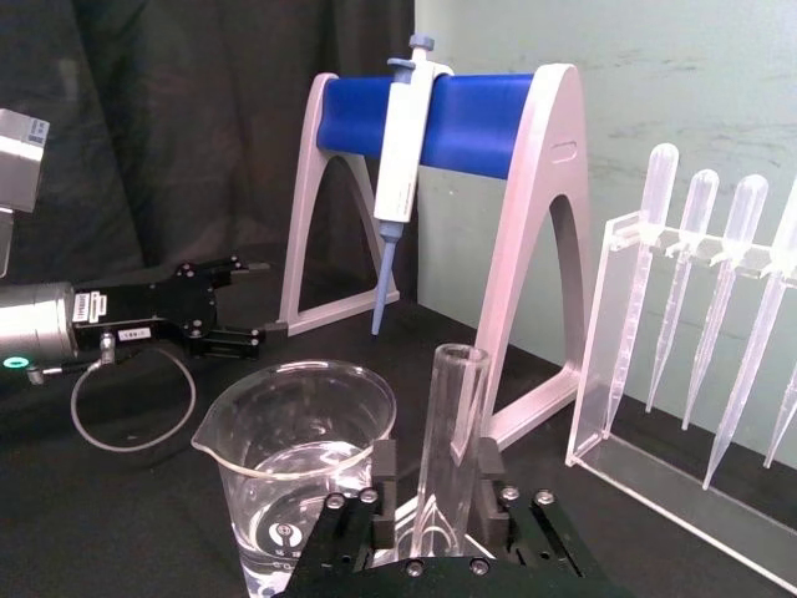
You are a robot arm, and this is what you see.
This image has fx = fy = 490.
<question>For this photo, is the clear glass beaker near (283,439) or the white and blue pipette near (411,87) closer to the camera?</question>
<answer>the clear glass beaker</answer>
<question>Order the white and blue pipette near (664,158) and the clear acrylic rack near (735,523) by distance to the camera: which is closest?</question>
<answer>the white and blue pipette</answer>
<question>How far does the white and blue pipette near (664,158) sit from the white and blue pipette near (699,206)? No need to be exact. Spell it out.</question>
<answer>three centimetres</answer>
